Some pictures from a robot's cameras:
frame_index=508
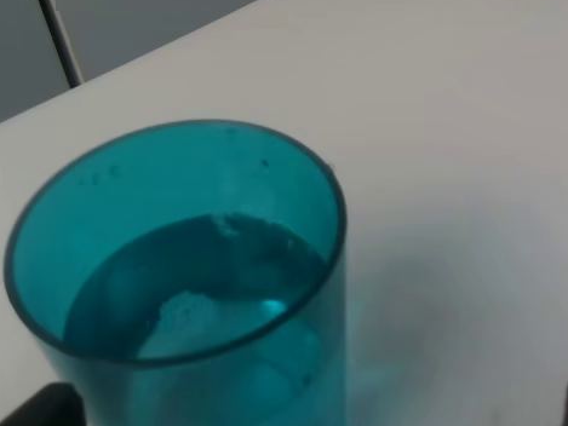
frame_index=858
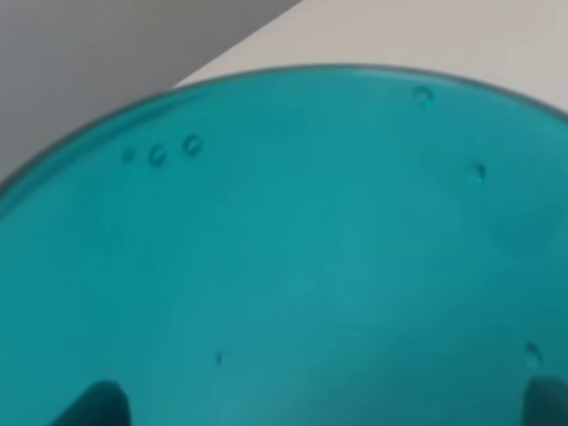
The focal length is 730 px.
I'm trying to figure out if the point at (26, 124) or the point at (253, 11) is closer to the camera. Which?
the point at (26, 124)
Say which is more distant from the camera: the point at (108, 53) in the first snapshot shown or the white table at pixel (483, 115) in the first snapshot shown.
the point at (108, 53) in the first snapshot shown
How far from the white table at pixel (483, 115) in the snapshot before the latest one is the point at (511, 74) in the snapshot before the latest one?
about 3.5 cm
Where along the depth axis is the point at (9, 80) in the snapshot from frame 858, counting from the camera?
about 40.0 cm
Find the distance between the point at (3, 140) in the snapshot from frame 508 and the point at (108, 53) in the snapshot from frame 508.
about 16.4 cm
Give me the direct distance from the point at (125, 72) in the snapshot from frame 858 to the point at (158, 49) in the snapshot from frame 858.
about 2.7 cm
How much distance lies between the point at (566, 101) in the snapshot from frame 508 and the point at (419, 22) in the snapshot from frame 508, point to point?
about 9.4 cm
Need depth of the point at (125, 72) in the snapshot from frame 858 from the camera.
about 45.4 cm
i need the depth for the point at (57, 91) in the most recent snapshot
about 42.4 cm
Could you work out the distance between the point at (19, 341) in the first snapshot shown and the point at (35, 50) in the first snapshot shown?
about 25.8 cm
